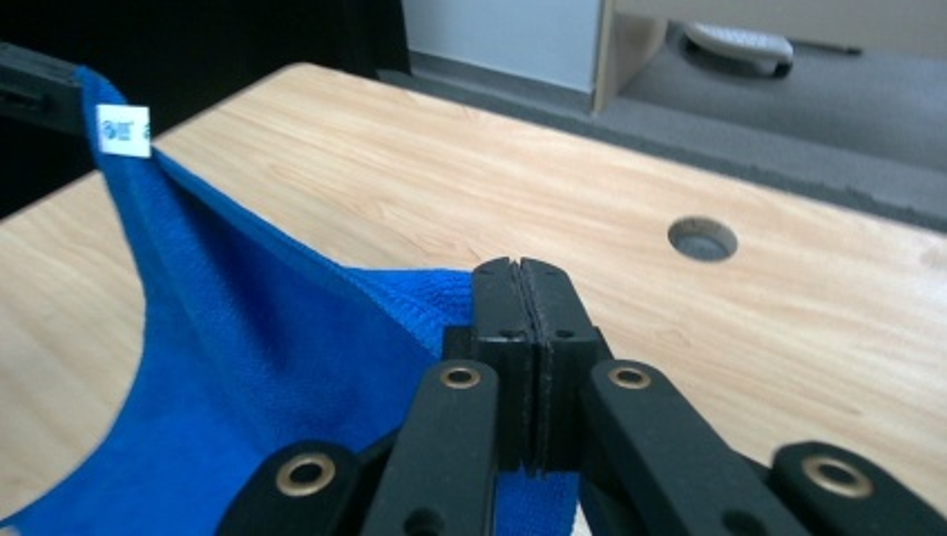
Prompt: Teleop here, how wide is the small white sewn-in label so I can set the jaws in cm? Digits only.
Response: 2.1

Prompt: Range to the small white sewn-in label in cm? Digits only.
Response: 20.2

